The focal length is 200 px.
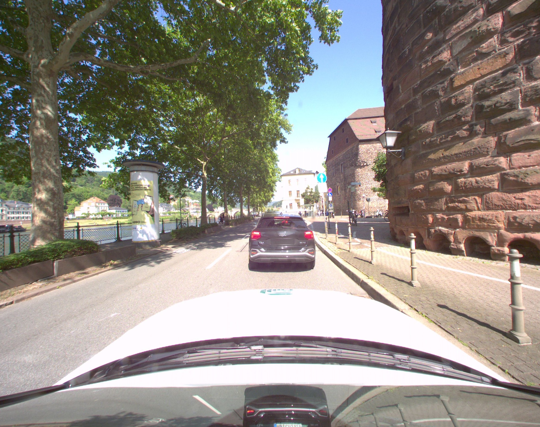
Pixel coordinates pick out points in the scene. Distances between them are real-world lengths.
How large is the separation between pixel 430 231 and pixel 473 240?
878 mm

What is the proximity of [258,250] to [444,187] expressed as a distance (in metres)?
5.14

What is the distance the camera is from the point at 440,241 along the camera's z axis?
5.85 m

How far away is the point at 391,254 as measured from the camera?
571cm

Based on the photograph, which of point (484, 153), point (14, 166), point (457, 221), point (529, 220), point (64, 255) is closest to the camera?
point (529, 220)

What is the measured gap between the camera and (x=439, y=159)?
5447 mm

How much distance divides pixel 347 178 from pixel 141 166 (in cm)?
4073

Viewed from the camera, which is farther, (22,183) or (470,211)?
(22,183)

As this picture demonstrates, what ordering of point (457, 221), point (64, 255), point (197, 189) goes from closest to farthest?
1. point (457, 221)
2. point (64, 255)
3. point (197, 189)

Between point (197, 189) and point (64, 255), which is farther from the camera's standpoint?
point (197, 189)

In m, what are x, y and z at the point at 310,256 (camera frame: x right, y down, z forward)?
(0.92, 1.09, 5.05)

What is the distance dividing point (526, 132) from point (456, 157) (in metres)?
1.13

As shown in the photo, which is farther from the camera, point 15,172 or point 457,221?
point 15,172

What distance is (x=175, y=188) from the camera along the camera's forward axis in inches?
902

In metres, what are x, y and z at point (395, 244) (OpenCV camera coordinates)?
(4.26, 1.10, 7.06)

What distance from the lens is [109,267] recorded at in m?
6.55

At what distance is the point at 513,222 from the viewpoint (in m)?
4.29

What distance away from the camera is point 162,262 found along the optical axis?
7052mm

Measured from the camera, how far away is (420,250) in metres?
5.86

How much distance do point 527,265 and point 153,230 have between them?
12.9 m

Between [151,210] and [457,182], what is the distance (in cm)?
1195

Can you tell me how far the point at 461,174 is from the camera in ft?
16.4

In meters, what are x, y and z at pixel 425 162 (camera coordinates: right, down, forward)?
(4.33, -1.40, 5.79)
